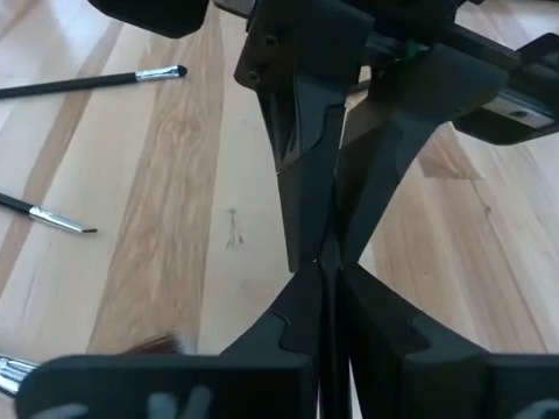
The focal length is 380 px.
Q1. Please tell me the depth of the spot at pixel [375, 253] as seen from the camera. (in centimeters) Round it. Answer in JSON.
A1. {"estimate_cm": 20}

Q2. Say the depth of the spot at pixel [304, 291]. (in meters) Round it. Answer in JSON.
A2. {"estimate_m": 0.08}

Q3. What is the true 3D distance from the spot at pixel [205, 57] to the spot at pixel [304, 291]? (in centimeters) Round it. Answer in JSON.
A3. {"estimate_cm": 26}

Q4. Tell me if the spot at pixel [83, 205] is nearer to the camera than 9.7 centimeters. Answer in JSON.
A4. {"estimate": false}

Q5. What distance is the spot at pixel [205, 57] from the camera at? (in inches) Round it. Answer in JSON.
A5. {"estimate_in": 12}

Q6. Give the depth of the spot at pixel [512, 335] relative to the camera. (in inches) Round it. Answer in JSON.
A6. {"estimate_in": 7}

